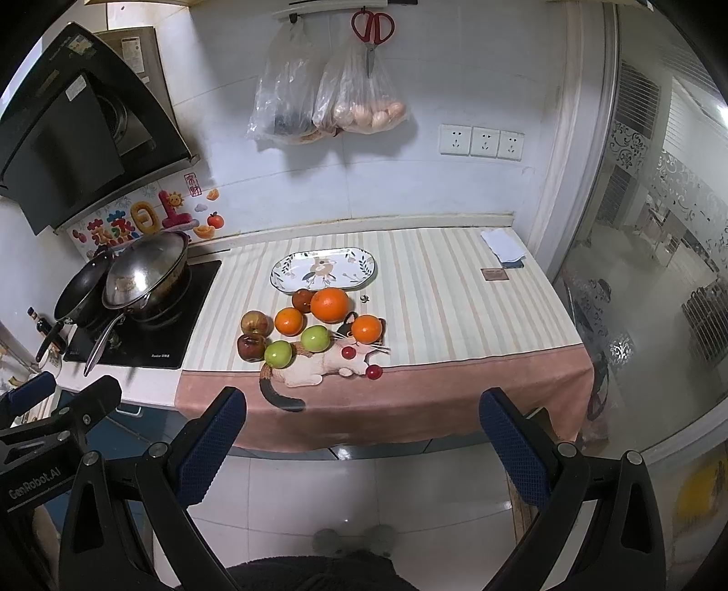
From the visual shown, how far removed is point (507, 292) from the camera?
65.9cm

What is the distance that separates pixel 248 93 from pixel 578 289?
1.104m

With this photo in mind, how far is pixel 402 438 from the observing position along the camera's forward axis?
0.606 metres

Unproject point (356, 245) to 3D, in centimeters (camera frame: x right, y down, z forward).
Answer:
(-1.2, -18.8, 82.1)

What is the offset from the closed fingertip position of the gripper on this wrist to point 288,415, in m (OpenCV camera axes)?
(-0.143, 0.174, 0.385)

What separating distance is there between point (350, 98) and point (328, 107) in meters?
0.055

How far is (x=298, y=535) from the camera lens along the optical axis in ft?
2.896

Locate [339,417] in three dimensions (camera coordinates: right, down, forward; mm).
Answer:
(-41, 210, 517)

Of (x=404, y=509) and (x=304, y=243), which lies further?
(x=404, y=509)

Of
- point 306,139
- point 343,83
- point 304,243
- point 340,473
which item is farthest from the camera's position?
point 340,473

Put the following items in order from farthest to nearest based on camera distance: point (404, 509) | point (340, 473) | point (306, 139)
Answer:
point (340, 473) → point (404, 509) → point (306, 139)

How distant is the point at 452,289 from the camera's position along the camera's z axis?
680mm

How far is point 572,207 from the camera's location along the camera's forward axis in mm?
627

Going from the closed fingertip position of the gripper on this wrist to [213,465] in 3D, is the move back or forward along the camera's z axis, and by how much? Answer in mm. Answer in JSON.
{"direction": "back", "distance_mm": 48}

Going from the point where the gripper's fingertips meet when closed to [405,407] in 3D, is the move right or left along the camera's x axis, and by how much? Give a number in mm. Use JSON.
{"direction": "right", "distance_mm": 83}

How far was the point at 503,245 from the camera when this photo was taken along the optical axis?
2.479ft

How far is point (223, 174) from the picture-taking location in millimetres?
681

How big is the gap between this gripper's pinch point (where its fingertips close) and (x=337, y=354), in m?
0.459

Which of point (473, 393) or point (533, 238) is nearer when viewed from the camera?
point (473, 393)

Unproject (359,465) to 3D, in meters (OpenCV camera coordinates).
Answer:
(-0.006, 0.682, 1.093)

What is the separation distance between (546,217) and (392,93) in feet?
1.838

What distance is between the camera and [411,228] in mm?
861

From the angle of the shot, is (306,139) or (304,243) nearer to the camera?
(306,139)

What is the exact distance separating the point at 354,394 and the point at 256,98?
2.117 feet

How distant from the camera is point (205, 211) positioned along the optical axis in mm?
771

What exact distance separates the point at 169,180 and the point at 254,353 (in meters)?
0.629

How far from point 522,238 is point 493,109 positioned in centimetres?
45.8
